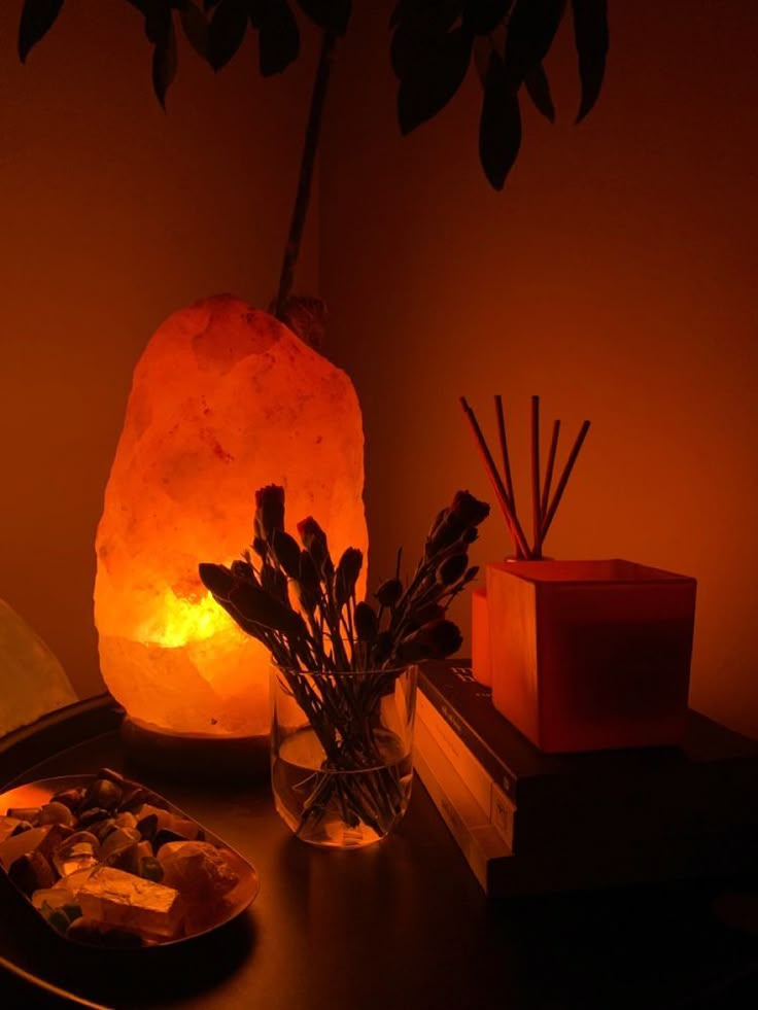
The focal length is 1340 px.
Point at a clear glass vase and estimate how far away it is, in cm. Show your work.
Location: (341, 753)
Edge pixels: (337, 847), (347, 672)
Apparent size = √((347 − 337)² + (847 − 672)²) = 175 px
Actual size ≈ 8.5 cm
Depth = focal length × actual size / apparent size = 1340 × 8.5 / 175 = 65.1 cm
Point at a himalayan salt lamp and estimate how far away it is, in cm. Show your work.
Location: (206, 506)
Edge pixels: (157, 728), (265, 314)
Apparent size = √((265 − 157)² + (728 − 314)²) = 428 px
Actual size ≈ 23.1 cm
Depth = focal length × actual size / apparent size = 1340 × 23.1 / 428 = 72.3 cm
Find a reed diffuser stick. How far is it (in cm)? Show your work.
Location: (536, 477)
Edge pixels: (533, 396), (536, 559)
Apparent size = √((536 − 533)² + (559 − 396)²) = 163 px
Actual size ≈ 8.9 cm
Depth = focal length × actual size / apparent size = 1340 × 8.9 / 163 = 73.2 cm
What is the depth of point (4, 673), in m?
0.812
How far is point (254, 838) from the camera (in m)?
0.670
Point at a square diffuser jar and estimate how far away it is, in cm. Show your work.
Location: (590, 652)
Edge pixels: (489, 611), (687, 691)
Apparent size = √((687 − 489)² + (691 − 611)²) = 214 px
Actual size ≈ 10.1 cm
Depth = focal length × actual size / apparent size = 1340 × 10.1 / 214 = 63.2 cm
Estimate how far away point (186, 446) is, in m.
0.716
